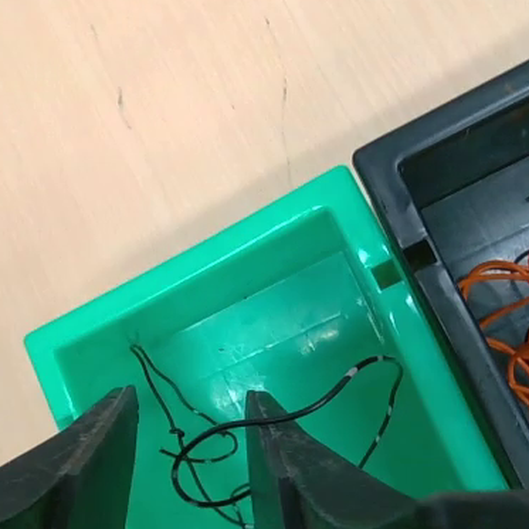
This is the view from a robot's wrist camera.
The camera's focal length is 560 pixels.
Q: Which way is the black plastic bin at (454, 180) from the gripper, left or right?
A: right
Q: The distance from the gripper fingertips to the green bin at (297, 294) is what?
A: about 104 millimetres
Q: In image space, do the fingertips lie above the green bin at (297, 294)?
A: no
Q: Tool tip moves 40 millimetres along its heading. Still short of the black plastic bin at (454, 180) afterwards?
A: yes
